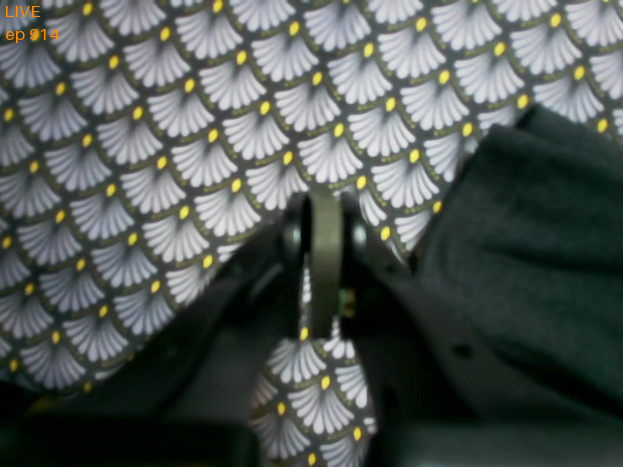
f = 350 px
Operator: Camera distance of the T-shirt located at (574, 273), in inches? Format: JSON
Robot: {"value_in": 6.1}
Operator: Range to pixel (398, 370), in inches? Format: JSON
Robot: {"value_in": 2.9}
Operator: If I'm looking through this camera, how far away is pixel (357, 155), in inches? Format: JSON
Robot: {"value_in": 6.7}
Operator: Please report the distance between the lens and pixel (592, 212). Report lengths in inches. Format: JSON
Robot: {"value_in": 5.7}
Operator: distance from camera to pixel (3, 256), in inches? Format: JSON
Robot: {"value_in": 6.9}
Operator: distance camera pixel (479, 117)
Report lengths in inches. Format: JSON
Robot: {"value_in": 6.6}
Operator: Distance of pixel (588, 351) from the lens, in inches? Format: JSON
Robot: {"value_in": 6.0}
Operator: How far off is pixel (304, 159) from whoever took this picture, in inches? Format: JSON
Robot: {"value_in": 6.7}
